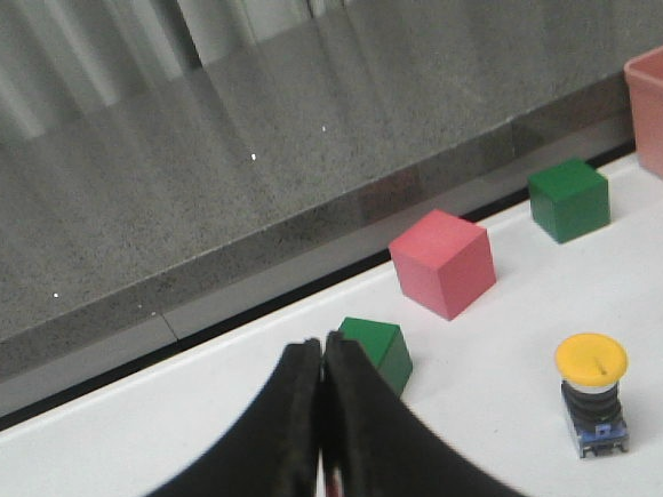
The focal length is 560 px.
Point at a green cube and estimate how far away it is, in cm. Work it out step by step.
Position in the image: (569, 194)
Edges: (533, 214), (607, 185)
Size in the image = √((607 - 533)² + (214 - 185)²) = 79 px
Physical size ≈ 6.8 cm
Depth = focal length · physical size / size in the image = 560 · 6.8 / 79 = 48.2 cm
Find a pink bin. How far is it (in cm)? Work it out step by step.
Position in the image: (656, 73)
Edges: (654, 49), (654, 171)
Size in the image = 171 - 49 = 122 px
Physical size ≈ 10.9 cm
Depth = focal length · physical size / size in the image = 560 · 10.9 / 122 = 50.0 cm
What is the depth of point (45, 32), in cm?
97.0
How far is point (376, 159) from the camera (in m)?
0.539
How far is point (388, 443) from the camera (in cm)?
7.5
